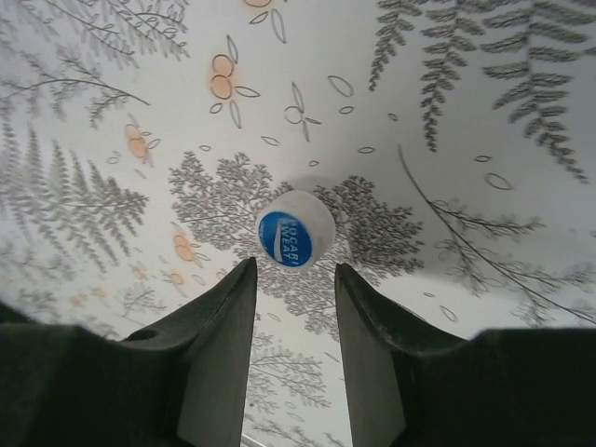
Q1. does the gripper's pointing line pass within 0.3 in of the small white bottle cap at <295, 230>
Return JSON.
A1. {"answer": false}

